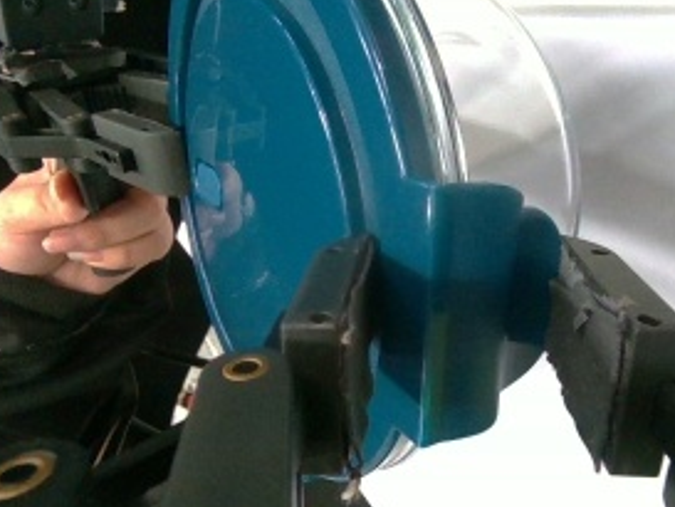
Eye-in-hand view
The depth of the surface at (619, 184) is 20.3 cm.
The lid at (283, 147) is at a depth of 15.5 cm.
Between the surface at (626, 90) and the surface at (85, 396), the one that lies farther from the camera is the surface at (85, 396).
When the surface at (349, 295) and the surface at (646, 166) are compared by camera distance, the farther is the surface at (646, 166).
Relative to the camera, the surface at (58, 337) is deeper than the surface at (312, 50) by 22.3 cm.
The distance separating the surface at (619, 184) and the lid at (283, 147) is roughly 13.7 cm.
